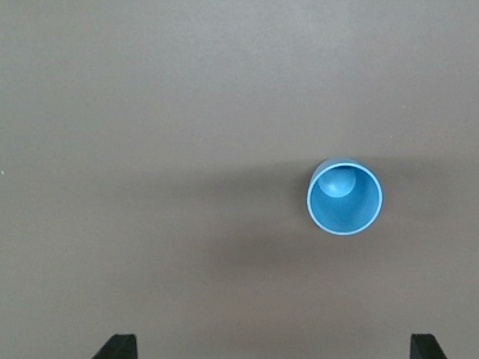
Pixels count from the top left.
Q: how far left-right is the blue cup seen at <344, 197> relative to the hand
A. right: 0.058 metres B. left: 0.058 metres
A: A
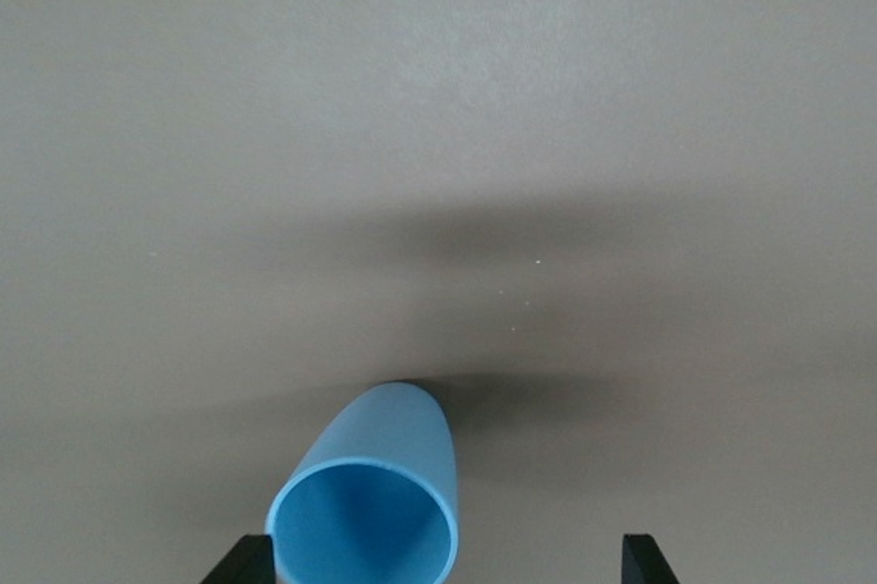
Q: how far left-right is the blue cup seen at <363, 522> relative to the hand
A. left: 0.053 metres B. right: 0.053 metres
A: A
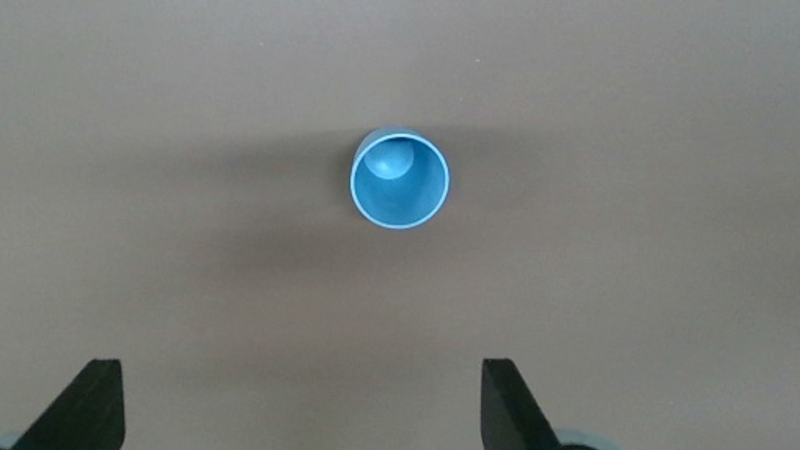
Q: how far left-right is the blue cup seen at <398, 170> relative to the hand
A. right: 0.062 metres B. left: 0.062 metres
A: A
